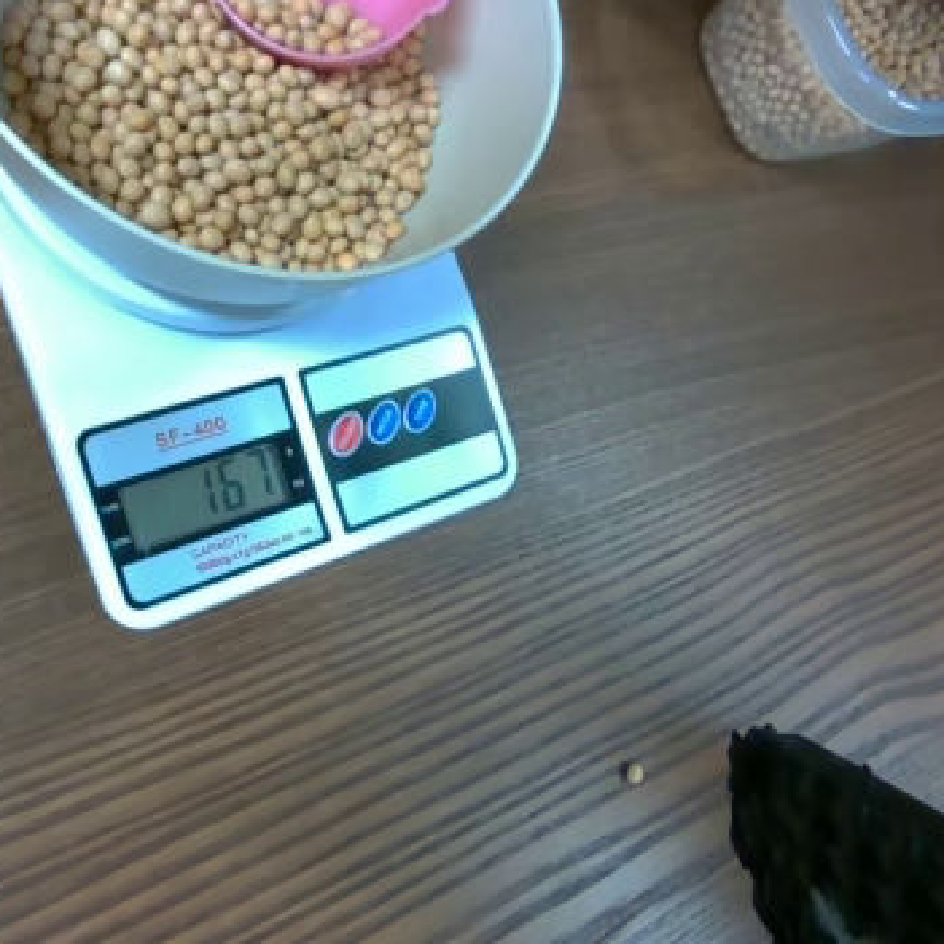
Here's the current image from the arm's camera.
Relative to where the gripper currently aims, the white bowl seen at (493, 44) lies 4.4 centimetres right and 7.0 centimetres up.
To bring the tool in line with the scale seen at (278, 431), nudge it left.
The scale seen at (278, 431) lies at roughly 27.9 centimetres from the camera.
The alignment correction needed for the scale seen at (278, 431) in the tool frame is 2.3 centimetres left and 4.2 centimetres down.
